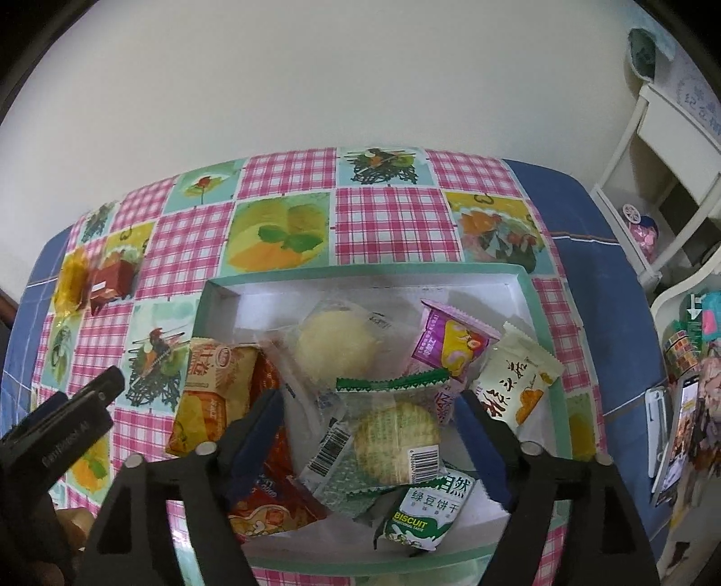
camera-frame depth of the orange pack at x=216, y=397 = 0.146 m
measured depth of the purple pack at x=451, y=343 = 0.174 m
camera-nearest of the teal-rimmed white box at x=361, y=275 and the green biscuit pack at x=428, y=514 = the green biscuit pack
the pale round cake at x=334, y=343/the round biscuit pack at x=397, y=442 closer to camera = the round biscuit pack
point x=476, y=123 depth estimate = 0.302 m
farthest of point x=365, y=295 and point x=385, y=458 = point x=365, y=295
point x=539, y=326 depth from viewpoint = 0.209 m
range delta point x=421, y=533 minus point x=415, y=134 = -0.184 m
